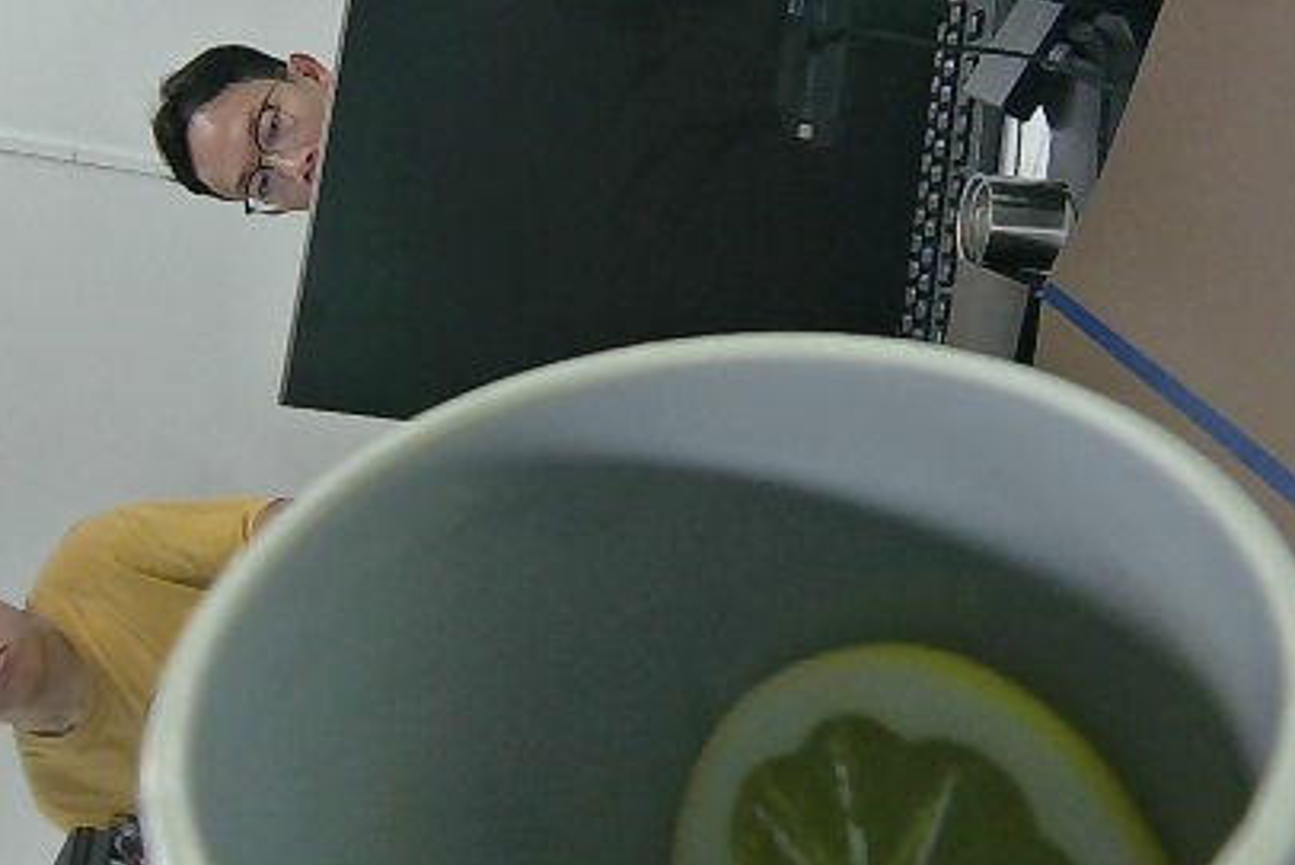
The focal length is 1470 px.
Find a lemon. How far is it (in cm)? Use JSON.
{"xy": [901, 828], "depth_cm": 13.7}
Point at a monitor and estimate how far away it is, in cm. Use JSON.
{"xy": [626, 126], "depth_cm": 74.6}
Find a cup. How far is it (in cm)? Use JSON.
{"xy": [441, 700], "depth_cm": 14.6}
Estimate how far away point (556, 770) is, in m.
0.152
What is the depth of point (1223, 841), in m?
0.122
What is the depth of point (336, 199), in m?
0.697
